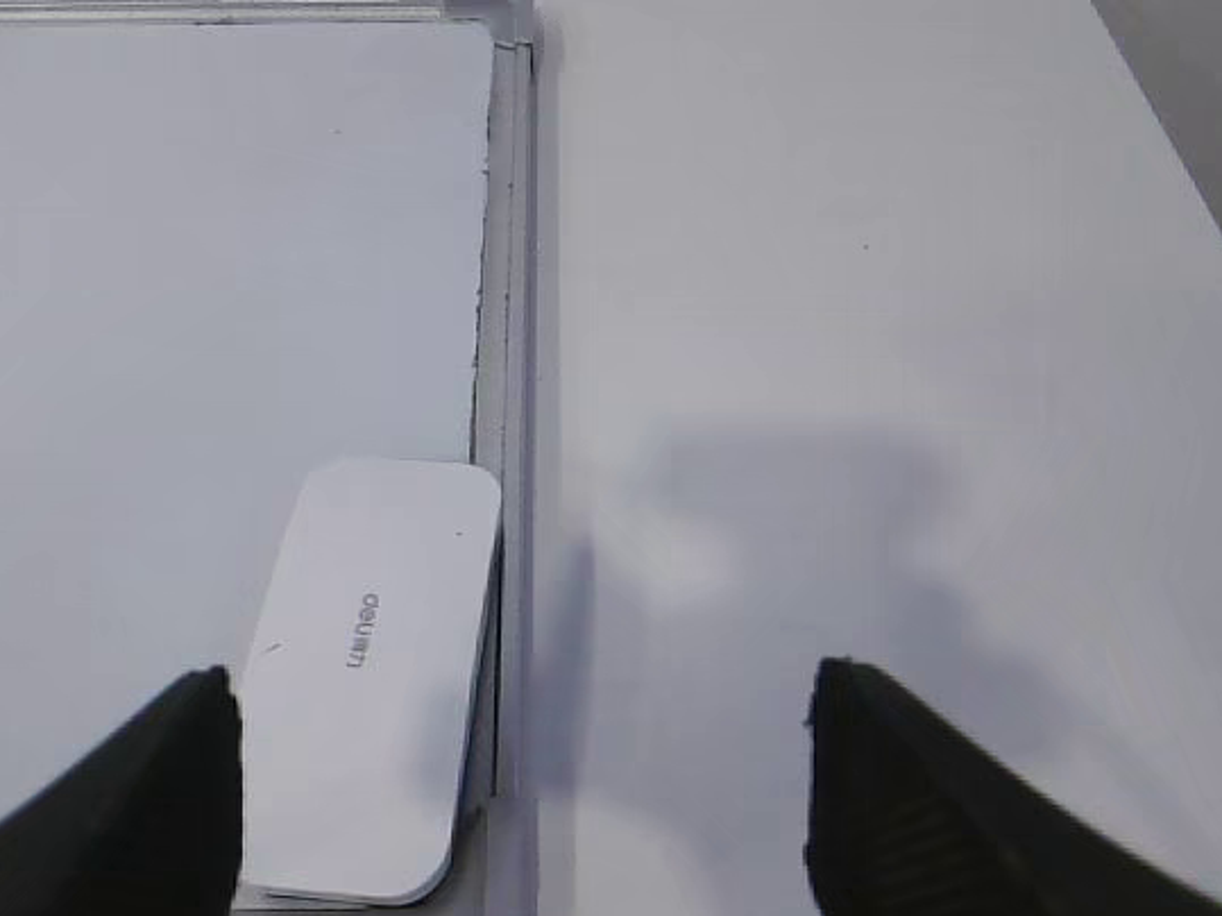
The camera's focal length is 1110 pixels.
Input: Between the white table near (889, 341) and the white eraser near (370, 676), what's the distance? Answer in millimeters.
Output: About 235 mm, straight-line.
Input: The white eraser near (370, 676) — how wide is it in reality? Answer in millimeters.
Output: 63 mm, roughly.
Input: Camera-wise, the white eraser near (370, 676) or the white table near (889, 341), which is closer?
Output: I'd say the white eraser.
